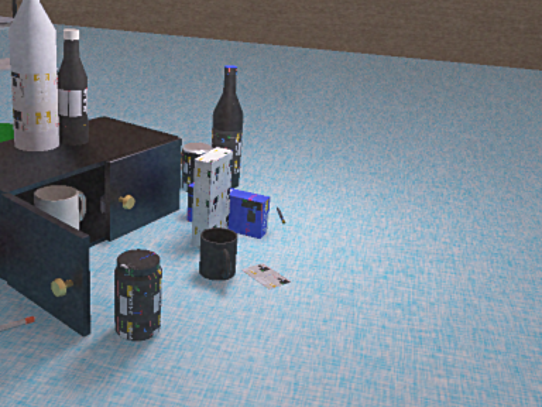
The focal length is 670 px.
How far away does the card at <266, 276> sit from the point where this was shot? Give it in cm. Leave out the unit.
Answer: 128
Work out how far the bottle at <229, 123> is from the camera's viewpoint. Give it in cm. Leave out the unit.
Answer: 162
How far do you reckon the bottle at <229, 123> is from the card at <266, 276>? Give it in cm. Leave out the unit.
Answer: 48
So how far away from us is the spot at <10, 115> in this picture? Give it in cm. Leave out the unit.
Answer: 214
